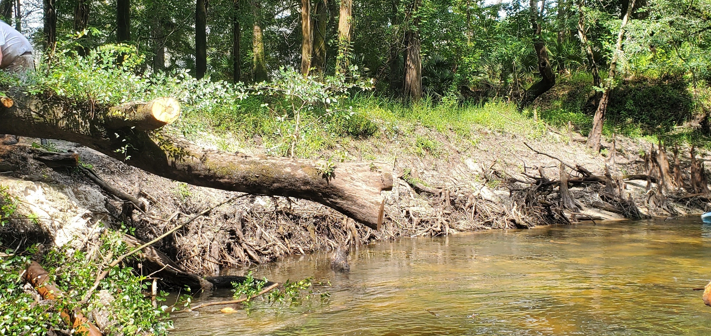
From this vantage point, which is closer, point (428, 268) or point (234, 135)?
point (428, 268)

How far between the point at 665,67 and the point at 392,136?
1270 cm

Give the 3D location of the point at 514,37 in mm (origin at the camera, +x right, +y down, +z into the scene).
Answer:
(5585, -4590, 21971)

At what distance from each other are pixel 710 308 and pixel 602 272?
2.19 meters

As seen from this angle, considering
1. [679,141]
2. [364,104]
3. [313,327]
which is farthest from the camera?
[679,141]

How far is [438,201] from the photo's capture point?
1423cm

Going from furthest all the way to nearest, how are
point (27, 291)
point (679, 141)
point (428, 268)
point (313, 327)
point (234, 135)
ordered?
point (679, 141), point (234, 135), point (428, 268), point (313, 327), point (27, 291)

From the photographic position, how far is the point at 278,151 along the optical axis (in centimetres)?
1109

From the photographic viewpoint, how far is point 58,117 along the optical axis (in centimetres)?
645

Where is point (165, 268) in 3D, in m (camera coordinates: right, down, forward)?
(-2.14, 1.14, 7.40)

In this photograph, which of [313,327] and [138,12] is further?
[138,12]

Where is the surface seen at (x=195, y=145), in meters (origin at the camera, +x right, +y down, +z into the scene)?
(-1.74, -0.25, 7.10)

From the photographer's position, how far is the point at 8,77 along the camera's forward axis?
6297mm

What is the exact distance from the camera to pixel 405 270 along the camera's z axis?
931 centimetres

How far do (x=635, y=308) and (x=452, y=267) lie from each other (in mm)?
3236

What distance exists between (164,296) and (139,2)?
56.7ft

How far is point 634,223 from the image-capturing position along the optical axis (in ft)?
51.4

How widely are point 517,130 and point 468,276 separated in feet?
41.3

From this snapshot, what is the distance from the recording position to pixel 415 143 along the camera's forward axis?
16.7 m

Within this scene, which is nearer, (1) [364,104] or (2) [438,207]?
(2) [438,207]

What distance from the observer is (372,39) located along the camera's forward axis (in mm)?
24484

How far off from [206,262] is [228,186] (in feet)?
7.65

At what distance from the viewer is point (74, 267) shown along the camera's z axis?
5.68m
